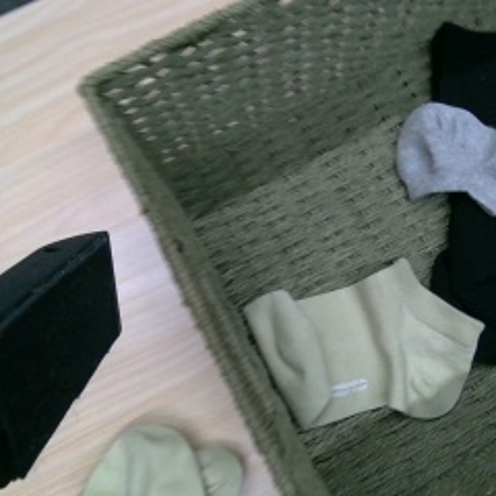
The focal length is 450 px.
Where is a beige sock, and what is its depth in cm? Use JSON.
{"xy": [151, 466], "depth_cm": 27.7}
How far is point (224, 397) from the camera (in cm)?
28.7
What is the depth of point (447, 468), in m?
0.272
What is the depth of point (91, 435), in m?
0.282
